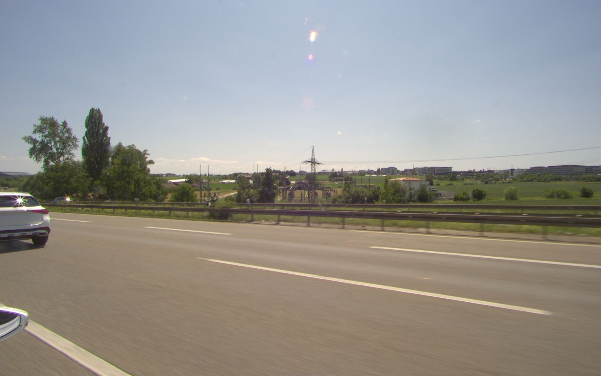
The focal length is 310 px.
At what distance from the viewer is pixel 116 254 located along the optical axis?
7.95 meters

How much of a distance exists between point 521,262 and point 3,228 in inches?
490

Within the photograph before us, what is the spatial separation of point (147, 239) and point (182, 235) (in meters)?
1.37

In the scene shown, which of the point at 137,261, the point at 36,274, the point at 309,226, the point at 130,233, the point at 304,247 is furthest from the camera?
the point at 309,226

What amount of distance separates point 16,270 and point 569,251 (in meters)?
13.5

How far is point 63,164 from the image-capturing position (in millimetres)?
78592

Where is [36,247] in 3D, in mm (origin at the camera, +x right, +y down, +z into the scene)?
(-7720, 1518, 8982)

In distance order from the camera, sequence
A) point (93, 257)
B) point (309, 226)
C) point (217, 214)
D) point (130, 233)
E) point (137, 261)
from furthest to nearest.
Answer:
1. point (217, 214)
2. point (309, 226)
3. point (130, 233)
4. point (93, 257)
5. point (137, 261)

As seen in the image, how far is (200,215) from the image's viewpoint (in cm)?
2060

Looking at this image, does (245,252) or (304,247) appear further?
(304,247)

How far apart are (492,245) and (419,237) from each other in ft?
7.99

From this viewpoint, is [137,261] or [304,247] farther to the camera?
[304,247]

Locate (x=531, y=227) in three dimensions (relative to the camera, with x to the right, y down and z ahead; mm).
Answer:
(9855, 1372, 13165)

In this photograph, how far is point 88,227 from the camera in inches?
591

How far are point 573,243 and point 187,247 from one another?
12376 millimetres

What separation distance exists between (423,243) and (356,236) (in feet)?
8.65

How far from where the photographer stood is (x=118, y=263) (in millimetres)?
6916

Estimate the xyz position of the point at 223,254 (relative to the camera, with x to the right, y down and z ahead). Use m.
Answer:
(-2.02, 1.52, 7.99)

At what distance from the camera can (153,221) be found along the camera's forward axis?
748 inches

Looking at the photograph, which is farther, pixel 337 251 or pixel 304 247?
pixel 304 247

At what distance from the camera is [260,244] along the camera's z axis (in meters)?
9.80

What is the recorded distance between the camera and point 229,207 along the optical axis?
751 inches

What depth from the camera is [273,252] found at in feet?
27.5
